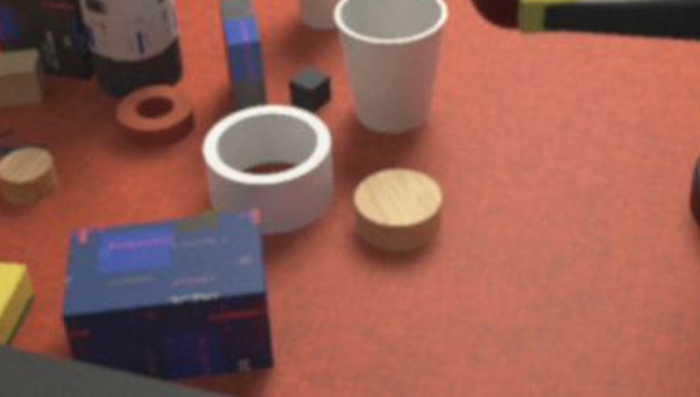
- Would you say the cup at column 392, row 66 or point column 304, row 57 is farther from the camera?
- Point column 304, row 57.
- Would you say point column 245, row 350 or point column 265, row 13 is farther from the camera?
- Point column 265, row 13.
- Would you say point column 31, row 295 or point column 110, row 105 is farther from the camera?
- Point column 110, row 105.
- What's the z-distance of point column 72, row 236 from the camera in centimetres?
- 75.2 cm.
